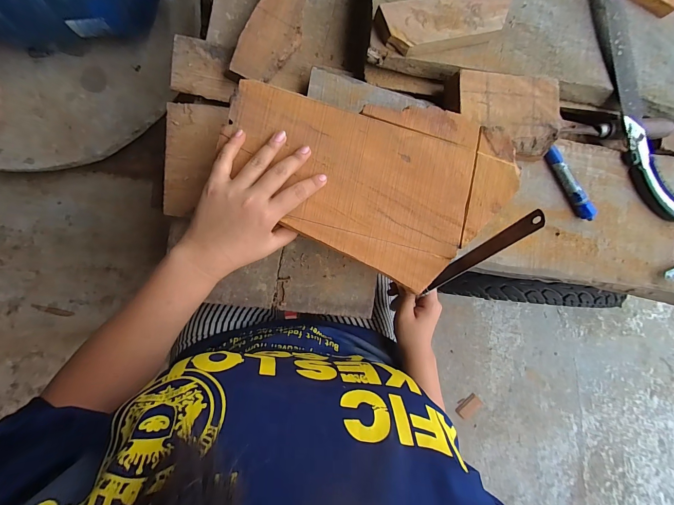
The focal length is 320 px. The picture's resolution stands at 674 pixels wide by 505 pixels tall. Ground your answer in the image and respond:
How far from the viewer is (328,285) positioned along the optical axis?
456 millimetres

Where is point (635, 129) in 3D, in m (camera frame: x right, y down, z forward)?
(0.467, -0.192, 0.494)

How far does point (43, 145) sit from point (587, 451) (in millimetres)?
2169

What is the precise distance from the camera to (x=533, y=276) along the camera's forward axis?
0.485 metres

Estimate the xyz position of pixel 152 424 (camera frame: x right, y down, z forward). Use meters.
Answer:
(-0.119, 0.111, 0.204)

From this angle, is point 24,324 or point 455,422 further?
point 455,422

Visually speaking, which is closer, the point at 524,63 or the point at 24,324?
the point at 524,63

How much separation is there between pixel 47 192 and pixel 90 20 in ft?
1.746

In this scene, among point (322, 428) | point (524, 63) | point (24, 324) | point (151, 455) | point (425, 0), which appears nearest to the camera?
point (151, 455)

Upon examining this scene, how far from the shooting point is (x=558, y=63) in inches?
18.76

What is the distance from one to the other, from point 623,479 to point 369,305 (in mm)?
1603

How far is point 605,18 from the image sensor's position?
0.484 meters

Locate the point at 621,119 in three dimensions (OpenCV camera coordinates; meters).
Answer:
(0.453, -0.211, 0.502)

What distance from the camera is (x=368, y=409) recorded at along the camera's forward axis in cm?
24.4

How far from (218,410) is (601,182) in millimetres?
618

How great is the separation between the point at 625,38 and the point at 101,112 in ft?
4.018

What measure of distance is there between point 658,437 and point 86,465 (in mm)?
1952

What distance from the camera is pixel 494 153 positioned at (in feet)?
1.299

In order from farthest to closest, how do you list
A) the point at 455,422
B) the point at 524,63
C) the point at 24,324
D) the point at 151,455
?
the point at 455,422
the point at 24,324
the point at 524,63
the point at 151,455

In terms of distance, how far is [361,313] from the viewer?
0.465 meters

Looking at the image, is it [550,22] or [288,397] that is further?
[550,22]

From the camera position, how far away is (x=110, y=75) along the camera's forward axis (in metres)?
0.926

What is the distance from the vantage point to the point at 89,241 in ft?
3.395
